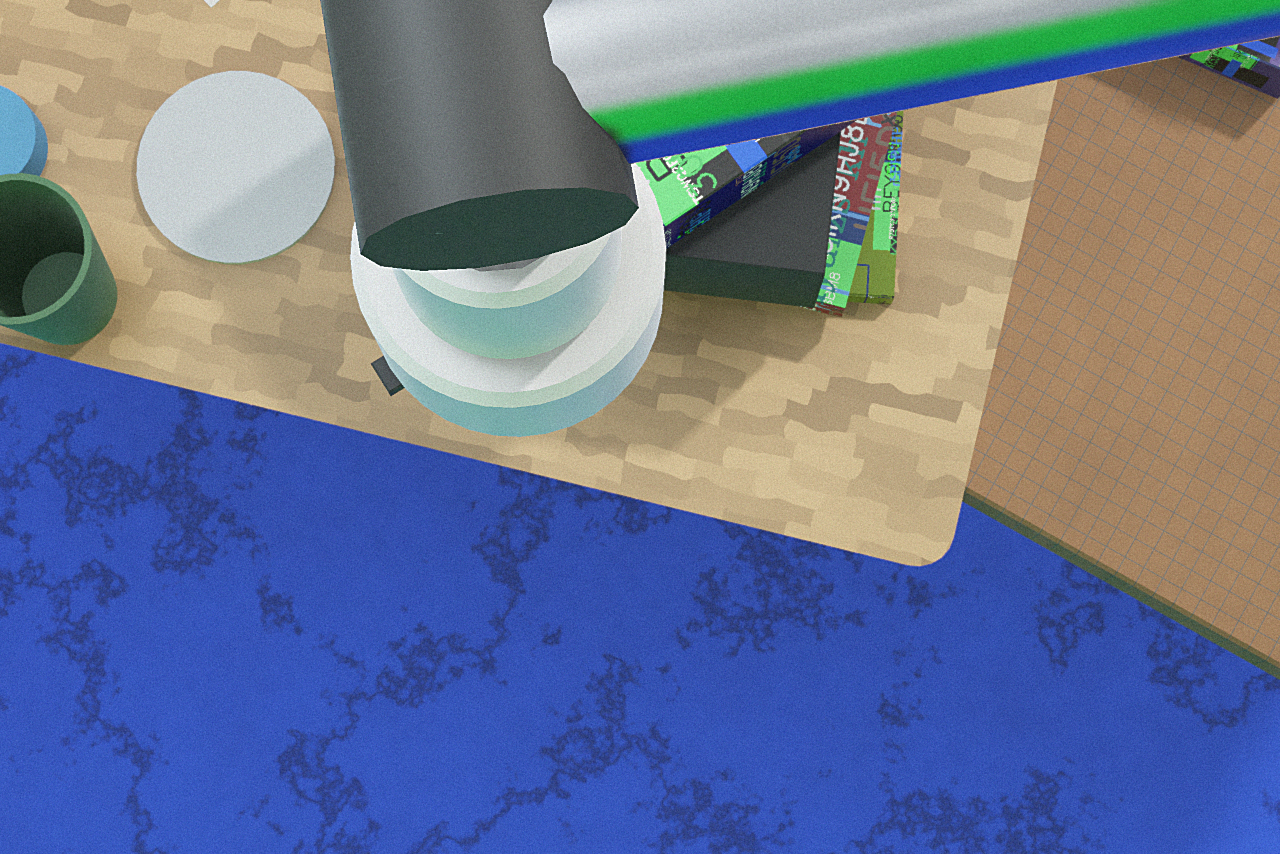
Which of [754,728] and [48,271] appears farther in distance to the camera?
[754,728]

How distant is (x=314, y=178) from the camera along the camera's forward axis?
1.091 m

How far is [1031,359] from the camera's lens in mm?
1081

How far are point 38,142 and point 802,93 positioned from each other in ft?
2.302

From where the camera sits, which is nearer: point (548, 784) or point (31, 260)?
point (31, 260)

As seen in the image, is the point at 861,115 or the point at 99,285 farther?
the point at 99,285

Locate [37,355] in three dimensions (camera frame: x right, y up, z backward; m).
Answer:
(-0.466, 0.055, -1.829)

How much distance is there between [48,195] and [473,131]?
613mm

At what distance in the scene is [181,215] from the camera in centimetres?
108.8

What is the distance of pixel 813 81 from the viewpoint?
1.481 feet

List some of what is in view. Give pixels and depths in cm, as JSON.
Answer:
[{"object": "cup", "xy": [50, 264], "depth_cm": 108.5}]

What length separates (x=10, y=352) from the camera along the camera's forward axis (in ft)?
6.002

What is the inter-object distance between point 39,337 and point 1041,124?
466 mm

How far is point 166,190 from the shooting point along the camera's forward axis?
109.0 cm

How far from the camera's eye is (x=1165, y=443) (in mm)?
1074

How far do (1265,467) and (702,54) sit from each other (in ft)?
2.252

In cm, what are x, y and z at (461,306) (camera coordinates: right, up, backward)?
(-4.1, 2.8, -54.2)

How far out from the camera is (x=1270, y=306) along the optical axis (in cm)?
108.4
